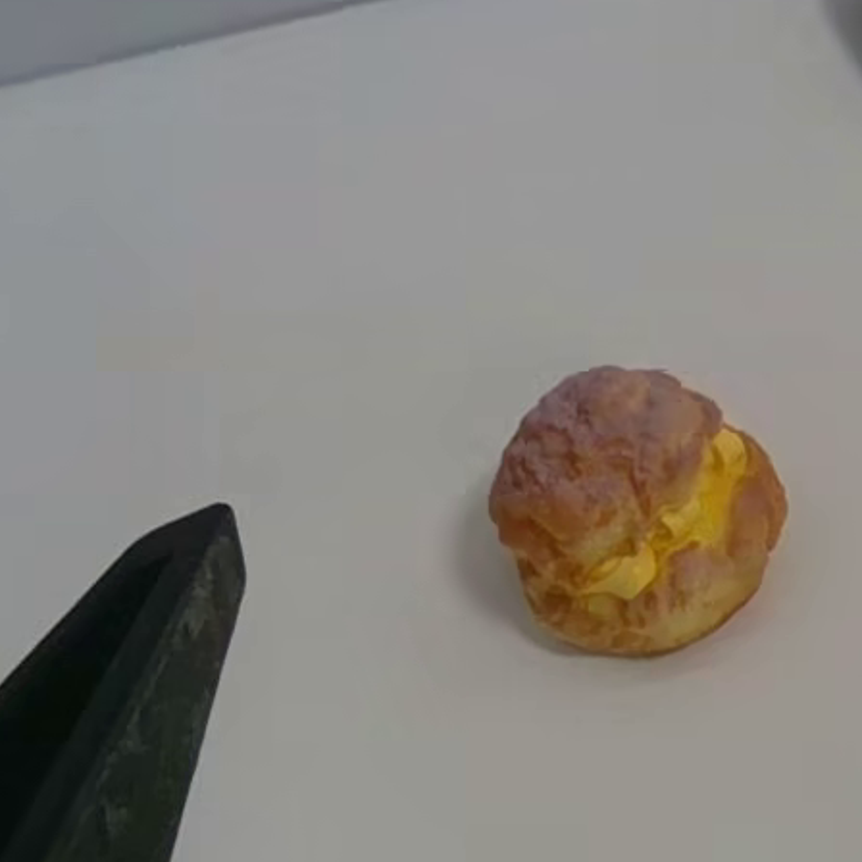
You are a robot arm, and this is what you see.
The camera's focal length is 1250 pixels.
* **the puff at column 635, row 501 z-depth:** 30.8 centimeters
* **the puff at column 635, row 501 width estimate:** 7.4 centimeters
